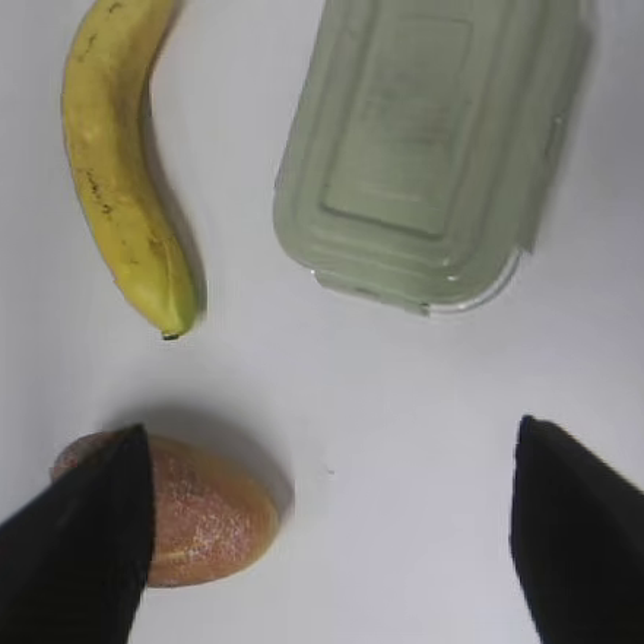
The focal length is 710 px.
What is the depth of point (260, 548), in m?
0.321
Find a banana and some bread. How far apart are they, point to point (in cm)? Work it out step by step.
Banana: at (123, 175), depth ~ 35.6 cm
Bread: at (211, 517), depth ~ 30.4 cm
Offset across the image ~ 16.4 cm
Depth offset = 35.6 - 30.4 = 5.2 cm
Total distance = sqrt(offset across the image**2 + depth offset**2) = sqrt(16.4**2 + 5.2**2) = 17.2 cm
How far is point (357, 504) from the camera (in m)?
0.339
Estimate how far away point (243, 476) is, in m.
0.331
